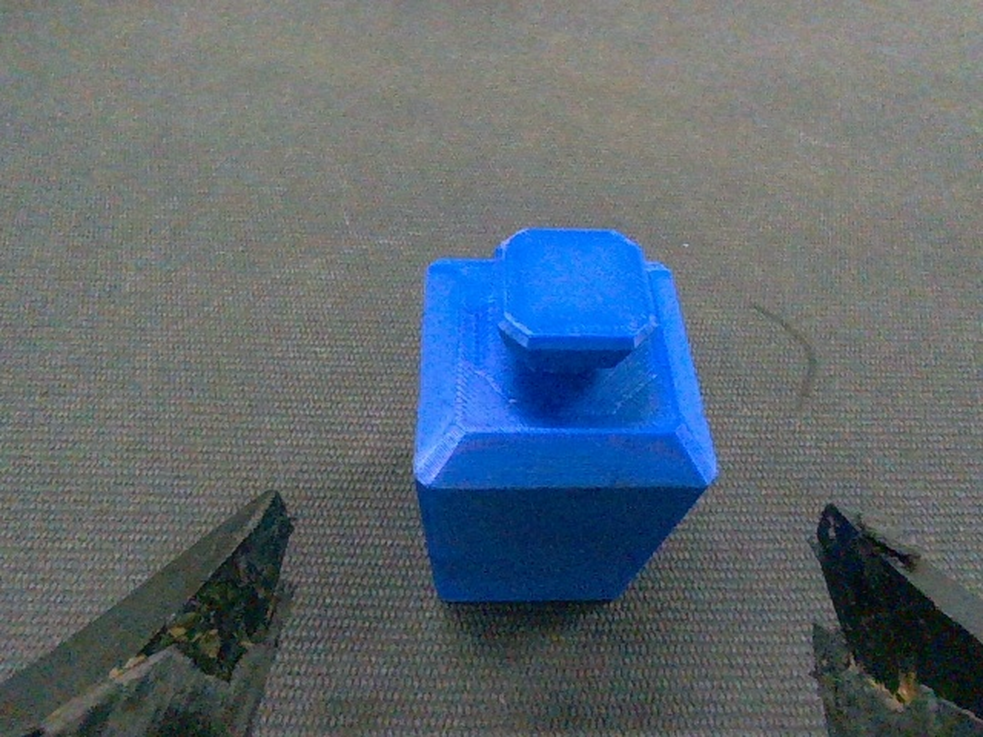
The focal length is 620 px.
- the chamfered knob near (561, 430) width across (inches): 1.7
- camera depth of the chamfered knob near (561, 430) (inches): 3.5
